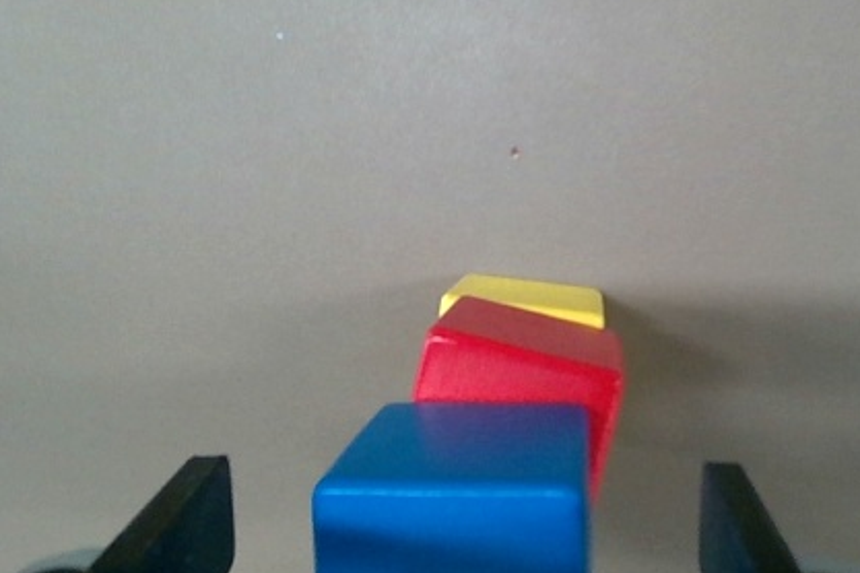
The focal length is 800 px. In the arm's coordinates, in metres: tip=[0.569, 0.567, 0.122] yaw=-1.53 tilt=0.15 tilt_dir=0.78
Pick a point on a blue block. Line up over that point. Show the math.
Blue block: at (456, 543)
Where the gripper would land: (476, 481)
Error right in the image ~ 0.000 m
Error up in the image ~ -0.002 m
Image right, in the arm's axes = (cos(yaw), sin(yaw)) = (cos(-1.53), sin(-1.53)) = (0.041, -0.999)
Image up, in the arm's axes = (-sin(yaw), cos(yaw)) = (0.999, 0.041)
Move = error right * image right + error up * image up = 0.000 * (0.041, -0.999) + (-0.002) * (0.999, 0.041) = (-0.002, 0.000) m
Goal = tip + move = (0.569, 0.567) + (-0.002, 0.000) = (0.567, 0.567) m
Distance to move = sqrt((-0.002)**2 + 0.000**2) = 0.002 m
Lined up before moving (within 0.02 m)? 0.002 < 0.02, so yes
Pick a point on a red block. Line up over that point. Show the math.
Red block: at (520, 384)
Where the gripper would land: (476, 481)
Error right in the image ~ 0.007 m
Error up in the image ~ 0.014 m
Image right, in the arm's axes = (cos(yaw), sin(yaw)) = (cos(-1.53), sin(-1.53)) = (0.041, -0.999)
Image up, in the arm's axes = (-sin(yaw), cos(yaw)) = (0.999, 0.041)
Move = error right * image right + error up * image up = 0.007 * (0.041, -0.999) + 0.014 * (0.999, 0.041) = (0.014, -0.006) m
Goal = tip + move = (0.569, 0.567) + (0.014, -0.006) = (0.583, 0.561) m
Distance to move = sqrt(0.014**2 + (-0.006)**2) = 0.015 m
Lined up before moving (within 0.02 m)? 0.015 < 0.02, so yes
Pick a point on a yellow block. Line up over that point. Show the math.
Yellow block: at (520, 299)
Where the gripper would land: (476, 481)
Error right in the image ~ 0.000 m
Error up in the image ~ 0.025 m
Image right, in the arm's axes = (cos(yaw), sin(yaw)) = (cos(-1.53), sin(-1.53)) = (0.041, -0.999)
Image up, in the arm's axes = (-sin(yaw), cos(yaw)) = (0.999, 0.041)
Move = error right * image right + error up * image up = 0.000 * (0.041, -0.999) + 0.025 * (0.999, 0.041) = (0.025, 0.001) m
Goal = tip + move = (0.569, 0.567) + (0.025, 0.001) = (0.594, 0.568) m
Distance to move = sqrt(0.025**2 + 0.001**2) = 0.025 m
Lined up before moving (within 0.02 m)? 0.025 >= 0.02, so no
